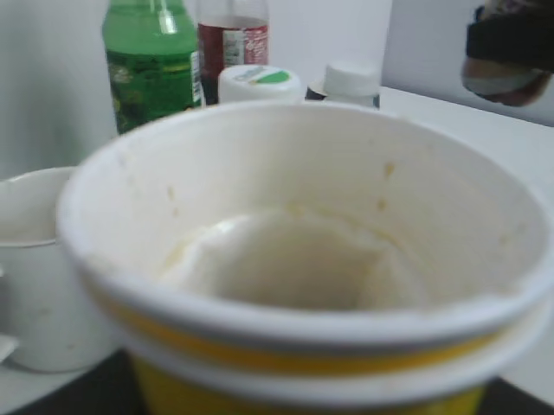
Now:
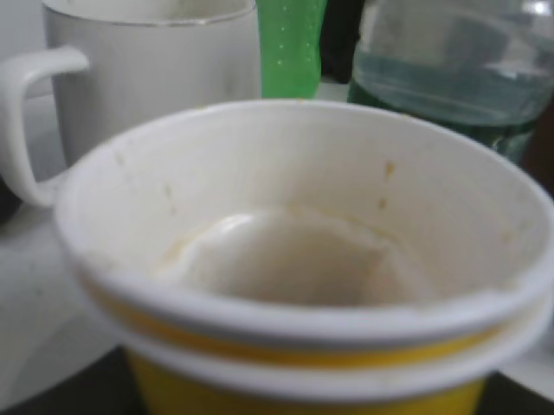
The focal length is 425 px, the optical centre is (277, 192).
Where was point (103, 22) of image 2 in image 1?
[12, 251]
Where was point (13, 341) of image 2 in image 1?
out of view
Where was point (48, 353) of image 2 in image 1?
out of view
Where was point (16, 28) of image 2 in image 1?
out of view
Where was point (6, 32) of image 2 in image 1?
out of view
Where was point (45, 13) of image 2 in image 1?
out of view
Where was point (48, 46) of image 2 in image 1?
out of view
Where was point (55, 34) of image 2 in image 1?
out of view
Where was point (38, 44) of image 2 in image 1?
out of view
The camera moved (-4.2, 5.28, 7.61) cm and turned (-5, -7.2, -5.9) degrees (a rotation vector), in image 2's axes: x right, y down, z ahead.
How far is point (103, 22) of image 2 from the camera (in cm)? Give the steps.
Match in image 1: (12, 251)
Lens distortion: small
Corrected for the turn = (12, 251) rotated by (5, 7.2, 5.9) degrees = (80, 188)
Shift in y = 188 - 22 = 166 px
Pixels from centre = 188 - 192 = -4 px
Depth = (focal length × move down - pixels from centre × move ahead) / shift = (425 × 5.28 - (-4) × 7.61) / 166 = (2244 - (-30.44)) / 166 = 2274.44 / 166 = 13.7 cm
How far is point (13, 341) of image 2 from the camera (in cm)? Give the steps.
Match in image 1: out of view, so can't triangulate
Depth ≈ 13.5 cm
